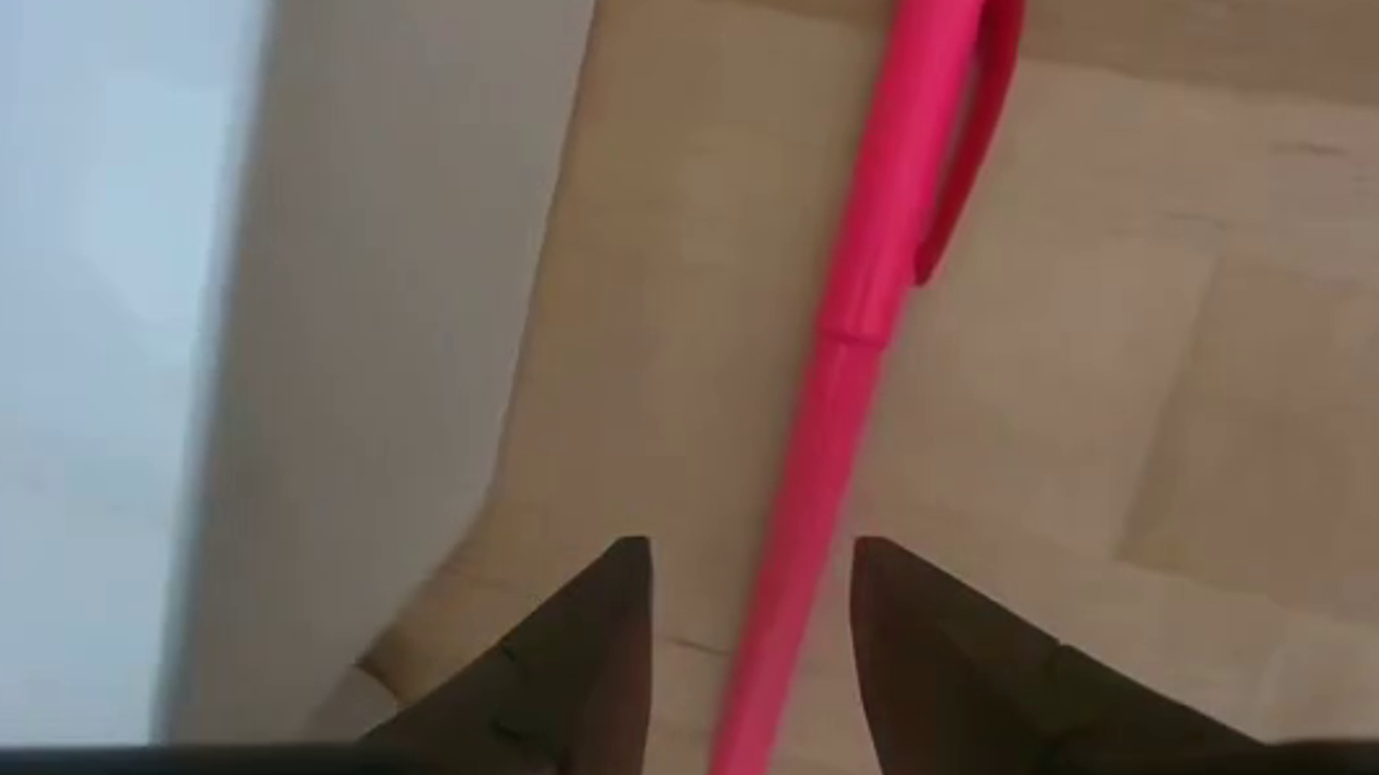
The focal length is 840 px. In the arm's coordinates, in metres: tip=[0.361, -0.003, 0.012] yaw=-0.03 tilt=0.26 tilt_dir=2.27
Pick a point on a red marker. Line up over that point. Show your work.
Red marker: pixel (856, 387)
Going straight down, the gripper lands at: (775, 530)
Error right in the image ≈ 0.011 m
Error up in the image ≈ 0.023 m
Image right, in the arm's axes = (cos(yaw), sin(yaw)) = (cos(-0.03), sin(-0.03)) = (1.000, -0.030)
Image up, in the arm's axes = (-sin(yaw), cos(yaw)) = (0.030, 1.000)
Move = error right × image right + error up × image up = 0.011 × (1.000, -0.030) + 0.023 × (0.030, 1.000) = (0.012, 0.023) m
New position = tip + move = (0.361, -0.003) + (0.012, 0.023) = (0.373, 0.020) m
Length of the move = √(0.012² + 0.023²) = 0.026 m
Lined up to begin with (within 0.02 m)? 0.026 ≥ 0.02, so no
